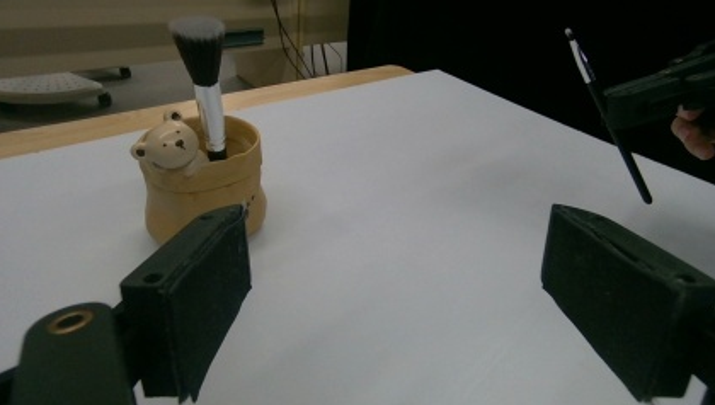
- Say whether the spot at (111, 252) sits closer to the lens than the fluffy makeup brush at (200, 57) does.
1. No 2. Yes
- 1. No
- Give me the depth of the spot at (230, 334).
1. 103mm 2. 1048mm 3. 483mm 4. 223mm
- 4. 223mm
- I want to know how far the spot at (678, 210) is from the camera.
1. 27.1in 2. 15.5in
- 2. 15.5in
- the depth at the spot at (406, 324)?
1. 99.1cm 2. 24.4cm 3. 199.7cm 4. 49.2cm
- 2. 24.4cm
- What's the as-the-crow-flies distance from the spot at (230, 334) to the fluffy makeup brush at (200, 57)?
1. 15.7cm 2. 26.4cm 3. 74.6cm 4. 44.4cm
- 1. 15.7cm
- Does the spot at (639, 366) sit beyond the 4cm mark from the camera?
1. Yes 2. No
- 1. Yes
